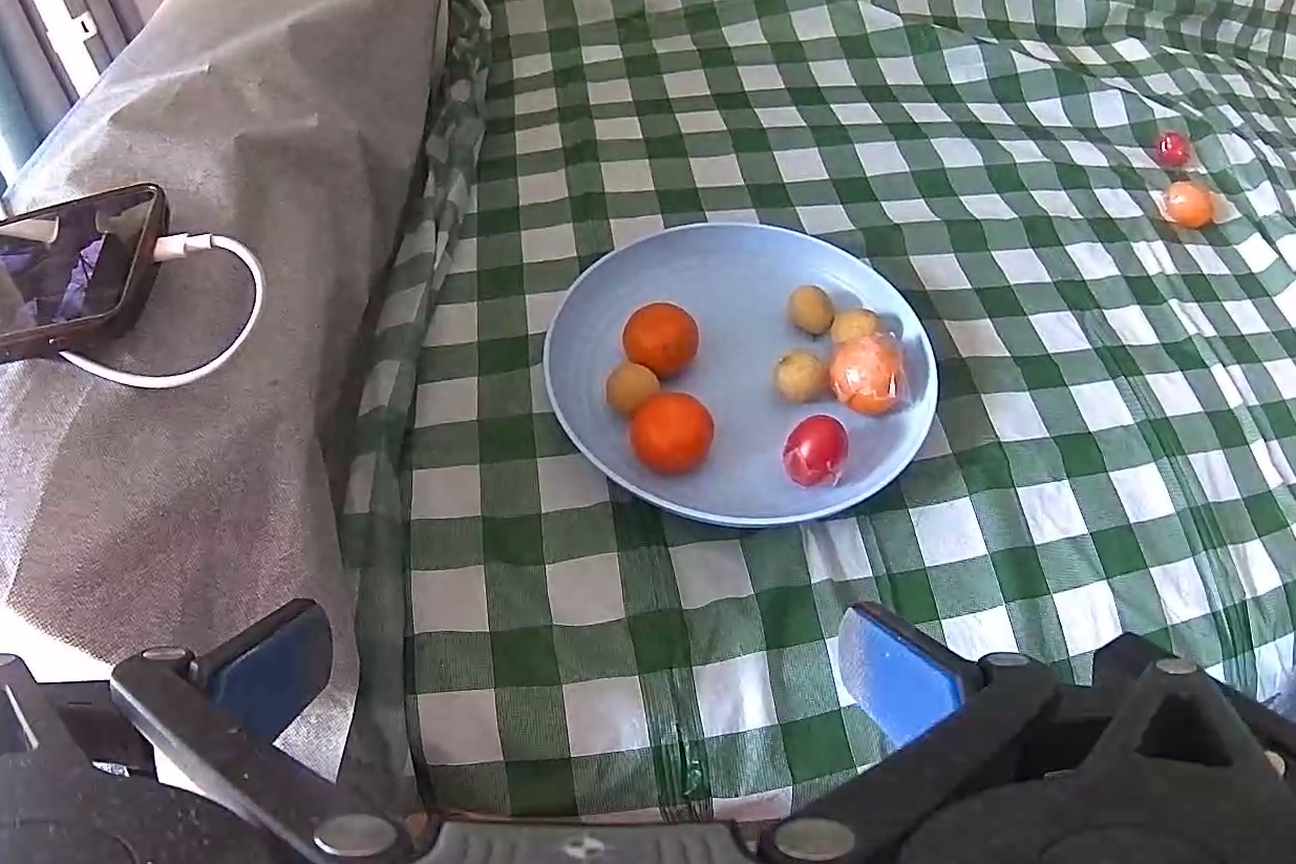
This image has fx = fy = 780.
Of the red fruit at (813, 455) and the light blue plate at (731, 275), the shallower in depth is the red fruit.
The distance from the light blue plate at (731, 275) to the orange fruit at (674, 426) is 0.128 meters.
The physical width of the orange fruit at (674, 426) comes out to 0.039 meters.
